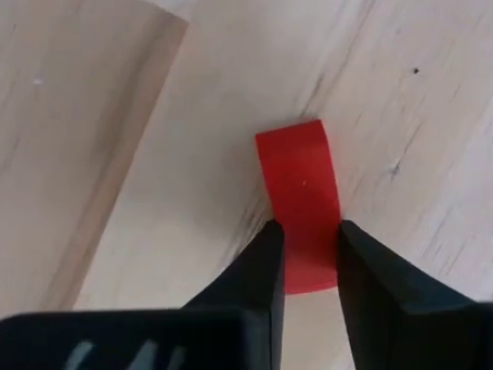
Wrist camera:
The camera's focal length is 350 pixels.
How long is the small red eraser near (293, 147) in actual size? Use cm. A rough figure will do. 5
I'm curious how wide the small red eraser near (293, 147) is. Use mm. 17
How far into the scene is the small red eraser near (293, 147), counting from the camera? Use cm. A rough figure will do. 9
